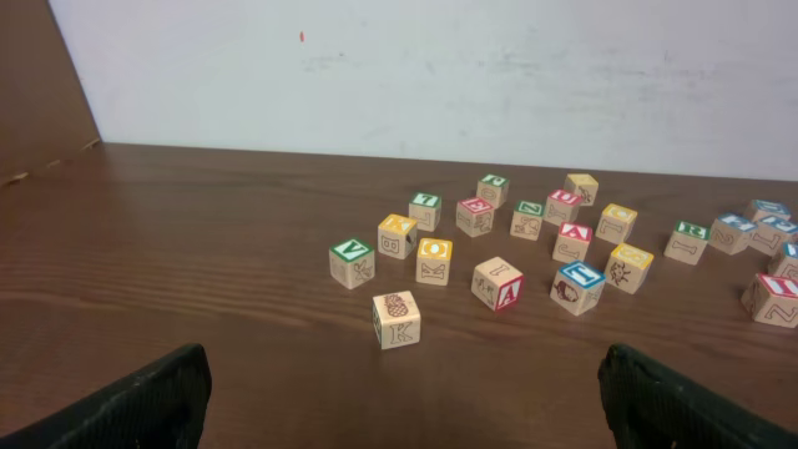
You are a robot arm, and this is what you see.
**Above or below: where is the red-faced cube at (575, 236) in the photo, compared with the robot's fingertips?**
In the photo, the red-faced cube at (575, 236) is above the robot's fingertips.

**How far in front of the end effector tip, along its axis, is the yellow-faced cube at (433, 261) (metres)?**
I'd say 0.238 m.

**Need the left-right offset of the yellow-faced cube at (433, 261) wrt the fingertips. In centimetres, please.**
Should be 2.8 cm right.

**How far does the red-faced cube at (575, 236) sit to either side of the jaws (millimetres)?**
It comes to 168 mm right.

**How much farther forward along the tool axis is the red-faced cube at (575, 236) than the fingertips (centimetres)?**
Estimated 27.7 cm.

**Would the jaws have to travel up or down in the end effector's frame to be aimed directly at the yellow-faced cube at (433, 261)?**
It's down.

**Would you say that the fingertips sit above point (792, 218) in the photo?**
No.

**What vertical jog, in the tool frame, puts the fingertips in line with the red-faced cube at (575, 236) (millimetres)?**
You'd move 110 mm down.

